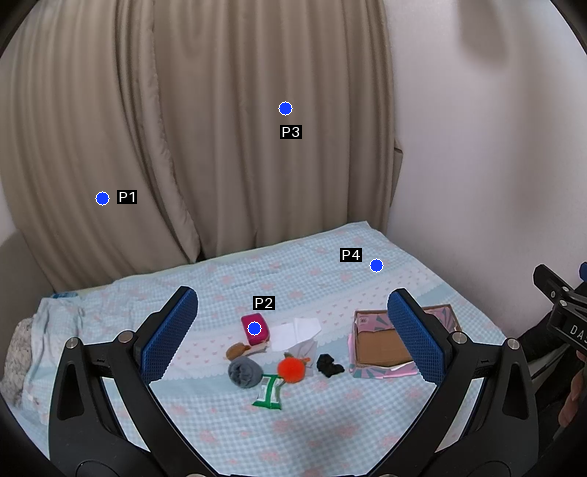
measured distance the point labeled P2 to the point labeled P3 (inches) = 33.8
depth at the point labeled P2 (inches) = 26.3
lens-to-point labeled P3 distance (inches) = 34.2
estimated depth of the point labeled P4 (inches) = 37.3
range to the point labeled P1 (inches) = 28.2
